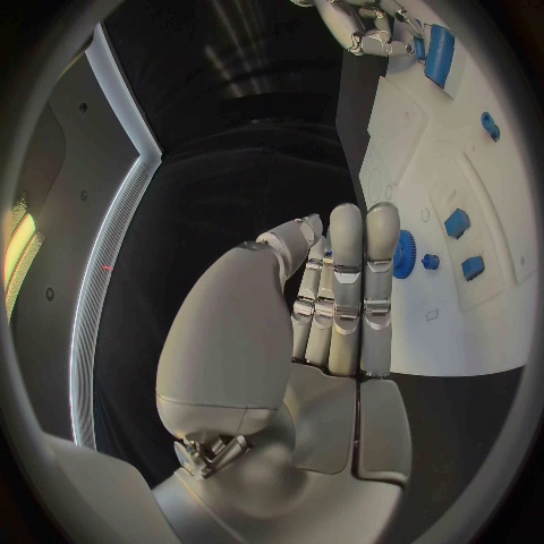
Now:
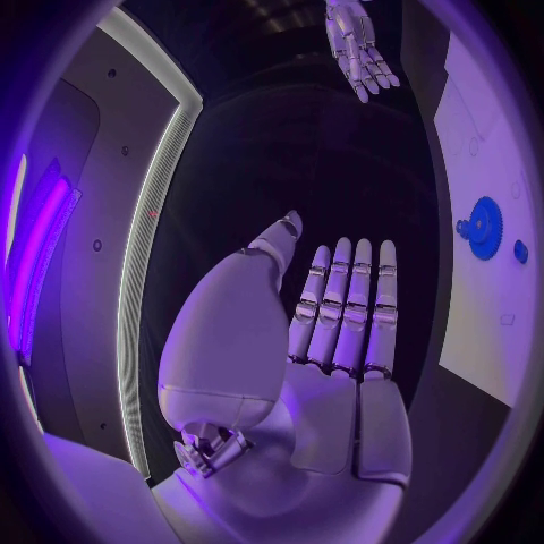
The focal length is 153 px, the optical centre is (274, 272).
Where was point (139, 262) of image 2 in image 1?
[91, 319]
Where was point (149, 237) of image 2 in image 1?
[100, 293]
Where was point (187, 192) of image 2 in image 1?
[141, 248]
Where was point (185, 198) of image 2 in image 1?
[139, 255]
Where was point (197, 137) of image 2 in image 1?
[153, 193]
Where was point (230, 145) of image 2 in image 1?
[184, 204]
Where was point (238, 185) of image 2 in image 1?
[191, 244]
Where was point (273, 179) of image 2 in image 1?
[224, 239]
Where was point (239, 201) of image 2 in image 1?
[193, 260]
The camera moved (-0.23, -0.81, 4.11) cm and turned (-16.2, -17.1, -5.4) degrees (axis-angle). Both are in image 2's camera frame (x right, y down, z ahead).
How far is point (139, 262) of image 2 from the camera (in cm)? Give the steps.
In image 1: (91, 319)
Lens distortion: too large to triangulate
Depth ≈ 103.7 cm
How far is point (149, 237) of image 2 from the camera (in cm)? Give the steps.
In image 1: (100, 293)
Lens distortion: too large to triangulate
Depth ≈ 107.5 cm
